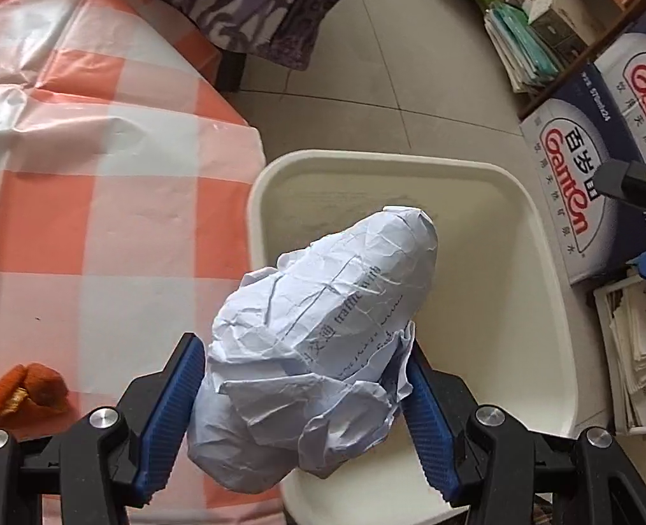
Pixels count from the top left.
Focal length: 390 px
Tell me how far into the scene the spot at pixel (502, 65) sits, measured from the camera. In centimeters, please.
83.0 cm
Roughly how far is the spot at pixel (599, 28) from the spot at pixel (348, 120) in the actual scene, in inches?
26.3 in
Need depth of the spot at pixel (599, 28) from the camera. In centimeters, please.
60.7 cm
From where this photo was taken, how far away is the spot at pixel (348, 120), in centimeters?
59.6 cm
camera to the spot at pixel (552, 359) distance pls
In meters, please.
0.259 m
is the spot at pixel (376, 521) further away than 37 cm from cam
Nope
